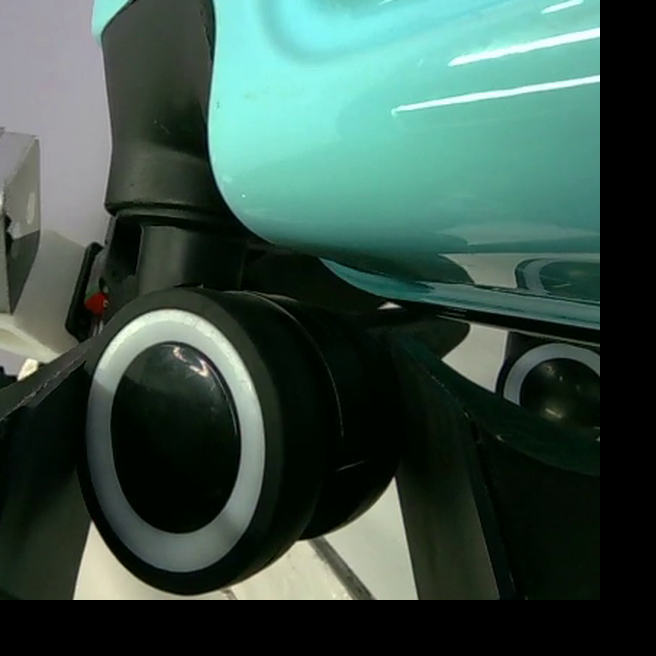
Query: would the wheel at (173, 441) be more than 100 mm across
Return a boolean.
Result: False
